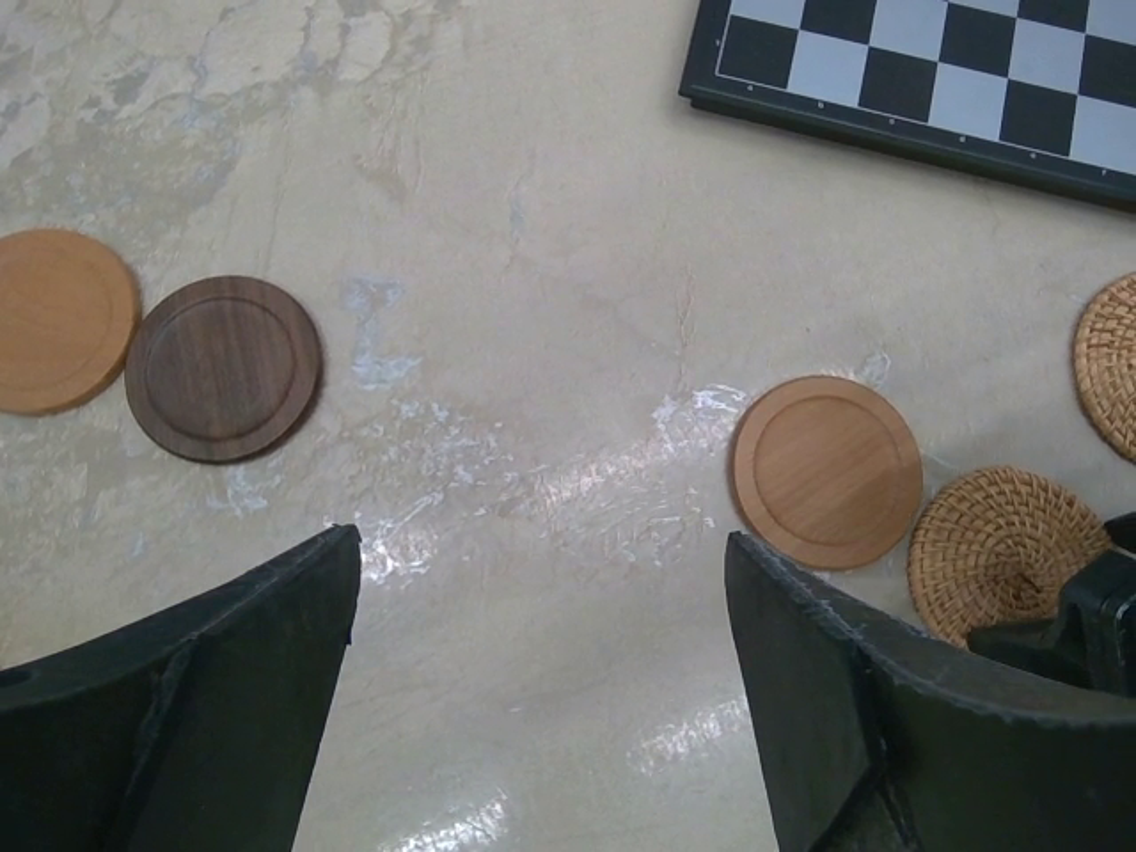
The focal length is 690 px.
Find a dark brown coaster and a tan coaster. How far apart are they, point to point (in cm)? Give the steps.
Dark brown coaster: at (226, 359), depth ≈ 31.8 cm
Tan coaster: at (826, 457), depth ≈ 32.0 cm
Offset across the image ≈ 28.1 cm
Depth offset = 32.0 - 31.8 = 0.2 cm
Total distance = √(offset across the image² + depth offset²) = √(28.1² + 0.2²) = 28.1 cm
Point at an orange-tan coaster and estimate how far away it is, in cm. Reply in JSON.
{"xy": [68, 293], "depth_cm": 32.1}
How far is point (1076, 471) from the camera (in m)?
0.328
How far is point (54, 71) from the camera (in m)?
0.349
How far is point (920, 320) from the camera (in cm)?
33.9
